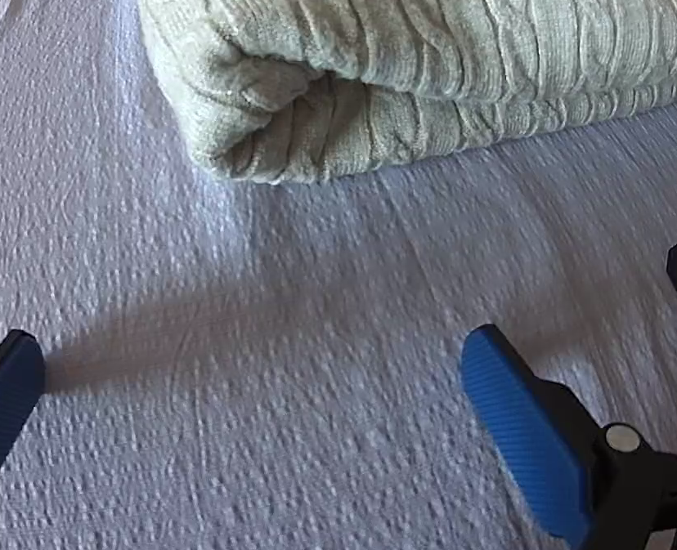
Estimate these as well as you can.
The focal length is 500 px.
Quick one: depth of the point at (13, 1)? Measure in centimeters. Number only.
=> 15.8
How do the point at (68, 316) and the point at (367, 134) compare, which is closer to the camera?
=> point at (68, 316)
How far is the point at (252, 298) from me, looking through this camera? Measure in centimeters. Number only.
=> 12.2
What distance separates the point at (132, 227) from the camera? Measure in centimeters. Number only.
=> 12.5
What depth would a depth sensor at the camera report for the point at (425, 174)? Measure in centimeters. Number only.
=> 14.7
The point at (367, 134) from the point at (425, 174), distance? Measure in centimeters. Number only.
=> 2.5
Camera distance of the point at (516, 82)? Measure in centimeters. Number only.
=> 12.4
